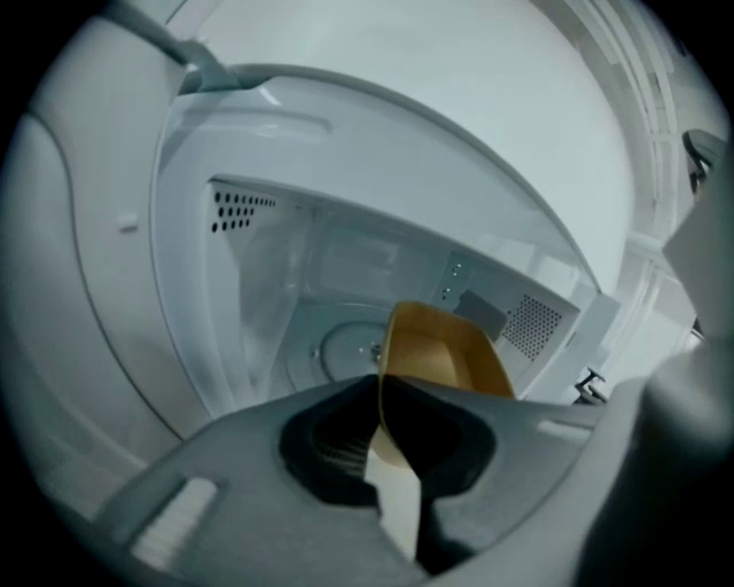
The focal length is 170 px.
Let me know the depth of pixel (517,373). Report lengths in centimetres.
18.0cm.

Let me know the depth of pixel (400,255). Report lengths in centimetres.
37.2cm.

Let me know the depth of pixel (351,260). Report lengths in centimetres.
35.3cm.

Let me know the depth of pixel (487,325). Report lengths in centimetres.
24.8cm.

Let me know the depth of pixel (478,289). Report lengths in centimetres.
28.1cm.

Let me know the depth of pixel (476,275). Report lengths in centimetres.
29.3cm.

